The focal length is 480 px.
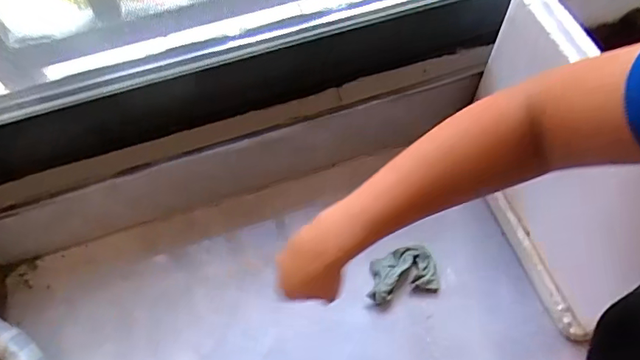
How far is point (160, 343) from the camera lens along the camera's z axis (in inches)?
25.29

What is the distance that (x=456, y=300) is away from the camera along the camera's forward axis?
0.649 metres

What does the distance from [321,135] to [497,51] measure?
24.1cm

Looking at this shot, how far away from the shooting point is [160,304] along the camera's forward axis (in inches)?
26.21

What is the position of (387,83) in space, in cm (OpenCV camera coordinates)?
(9.1, -13.0, 64.7)

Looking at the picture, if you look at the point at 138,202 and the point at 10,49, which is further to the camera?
the point at 138,202

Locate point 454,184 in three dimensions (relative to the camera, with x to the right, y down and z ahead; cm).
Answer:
(10.7, 0.4, 38.5)

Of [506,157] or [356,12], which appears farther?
[356,12]

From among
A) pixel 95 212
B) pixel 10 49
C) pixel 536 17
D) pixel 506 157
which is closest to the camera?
pixel 506 157

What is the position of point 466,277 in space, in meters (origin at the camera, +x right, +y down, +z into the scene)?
(0.200, 0.134, 0.663)

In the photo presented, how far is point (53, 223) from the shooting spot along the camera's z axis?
628 millimetres

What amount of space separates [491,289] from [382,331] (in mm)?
161

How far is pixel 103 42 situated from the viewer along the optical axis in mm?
607

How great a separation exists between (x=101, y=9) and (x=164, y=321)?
1.332 feet

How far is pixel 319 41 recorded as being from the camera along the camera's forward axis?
573 mm

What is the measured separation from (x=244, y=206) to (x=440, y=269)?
296 mm

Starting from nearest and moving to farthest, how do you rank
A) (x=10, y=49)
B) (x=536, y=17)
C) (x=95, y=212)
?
1. (x=536, y=17)
2. (x=10, y=49)
3. (x=95, y=212)

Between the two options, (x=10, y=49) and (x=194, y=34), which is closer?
(x=10, y=49)

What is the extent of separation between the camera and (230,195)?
70.2 cm

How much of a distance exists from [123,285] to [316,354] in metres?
0.289

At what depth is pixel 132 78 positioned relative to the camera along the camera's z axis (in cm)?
54.2

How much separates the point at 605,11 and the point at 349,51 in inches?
11.92

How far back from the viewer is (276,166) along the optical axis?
2.219 ft
